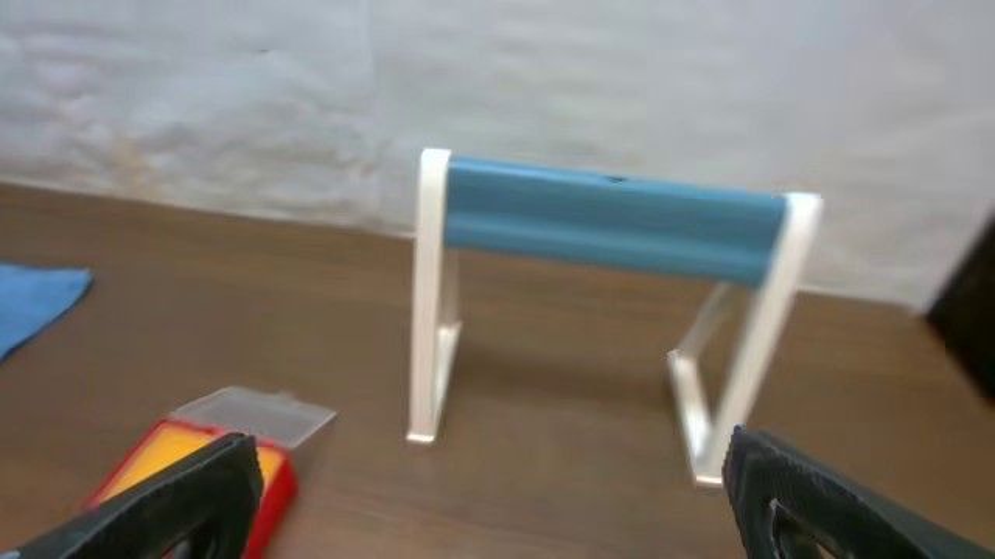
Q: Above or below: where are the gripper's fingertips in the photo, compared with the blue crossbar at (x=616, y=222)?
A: Below.
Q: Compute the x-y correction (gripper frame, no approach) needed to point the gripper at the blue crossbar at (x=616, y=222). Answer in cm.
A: Right by 8.9 cm, down by 7.3 cm.
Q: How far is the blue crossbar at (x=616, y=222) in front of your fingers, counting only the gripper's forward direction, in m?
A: Approximately 0.303 m.
